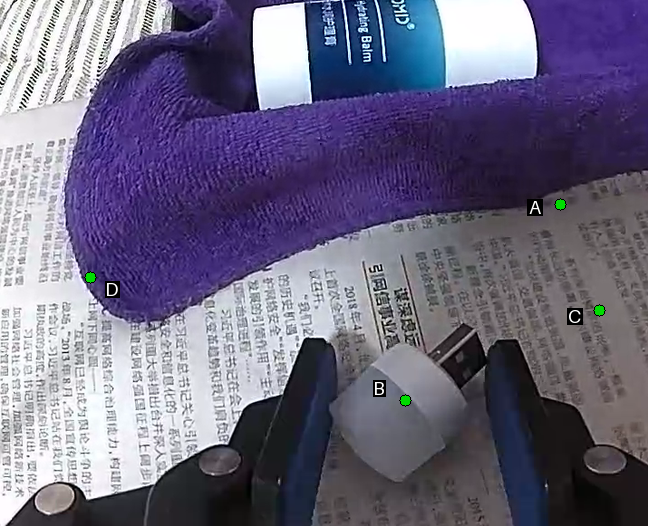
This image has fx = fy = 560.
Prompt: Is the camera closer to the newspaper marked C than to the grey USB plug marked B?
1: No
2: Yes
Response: 1

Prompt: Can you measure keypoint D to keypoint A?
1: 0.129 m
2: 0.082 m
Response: 1

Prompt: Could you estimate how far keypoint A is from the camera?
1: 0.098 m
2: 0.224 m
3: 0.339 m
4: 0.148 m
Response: 4

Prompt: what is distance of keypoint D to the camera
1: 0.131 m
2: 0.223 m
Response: 1

